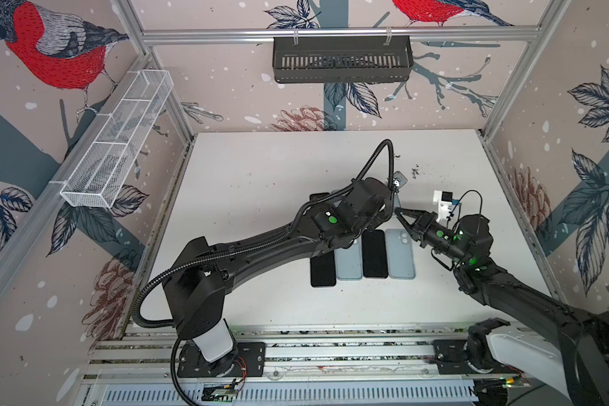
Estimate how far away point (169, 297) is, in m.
0.463
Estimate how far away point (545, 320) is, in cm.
48.8
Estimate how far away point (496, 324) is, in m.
0.665
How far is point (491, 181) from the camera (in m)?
1.106
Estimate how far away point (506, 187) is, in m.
1.136
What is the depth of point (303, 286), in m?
0.861
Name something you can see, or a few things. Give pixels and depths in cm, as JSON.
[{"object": "aluminium mounting rail", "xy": [354, 347], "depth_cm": 77.3}]
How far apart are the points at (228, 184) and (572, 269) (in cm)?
106.1
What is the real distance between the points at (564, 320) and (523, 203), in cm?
69.5
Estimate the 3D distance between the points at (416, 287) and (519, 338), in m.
0.303
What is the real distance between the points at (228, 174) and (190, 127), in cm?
30.5
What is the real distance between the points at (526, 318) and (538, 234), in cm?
58.0
